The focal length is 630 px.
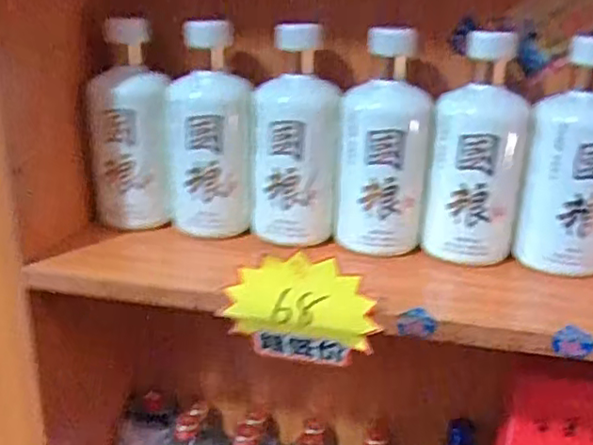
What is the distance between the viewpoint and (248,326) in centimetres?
50.6

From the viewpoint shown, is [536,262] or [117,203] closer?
[536,262]

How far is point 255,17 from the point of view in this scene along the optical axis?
0.56 m

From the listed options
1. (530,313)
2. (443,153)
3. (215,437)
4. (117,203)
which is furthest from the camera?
(215,437)

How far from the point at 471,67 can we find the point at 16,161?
16.16 inches

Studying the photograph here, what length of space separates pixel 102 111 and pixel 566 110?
15.94 inches

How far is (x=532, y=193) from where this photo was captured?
53.8 cm

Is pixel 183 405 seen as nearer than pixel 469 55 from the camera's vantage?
No

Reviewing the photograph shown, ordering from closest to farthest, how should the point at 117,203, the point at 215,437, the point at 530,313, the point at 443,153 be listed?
1. the point at 530,313
2. the point at 443,153
3. the point at 117,203
4. the point at 215,437

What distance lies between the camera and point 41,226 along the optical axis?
593 millimetres

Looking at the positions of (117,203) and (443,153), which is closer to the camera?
(443,153)

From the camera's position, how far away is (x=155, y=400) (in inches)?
29.26

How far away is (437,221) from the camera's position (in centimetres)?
55.3

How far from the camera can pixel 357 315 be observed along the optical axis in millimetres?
479

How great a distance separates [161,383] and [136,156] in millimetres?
290

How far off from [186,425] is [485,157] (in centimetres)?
44.2

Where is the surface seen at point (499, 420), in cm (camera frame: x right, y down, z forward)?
(21.4, 20.8, 66.0)

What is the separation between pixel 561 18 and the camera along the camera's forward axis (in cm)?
56.1

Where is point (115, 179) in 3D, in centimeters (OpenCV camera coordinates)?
(-17.2, -4.1, 59.4)

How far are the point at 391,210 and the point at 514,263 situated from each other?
0.12 metres

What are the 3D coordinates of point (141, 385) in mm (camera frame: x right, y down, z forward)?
(-181, 189, 729)

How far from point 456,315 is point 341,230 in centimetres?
13.6

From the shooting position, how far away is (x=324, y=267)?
0.47 m
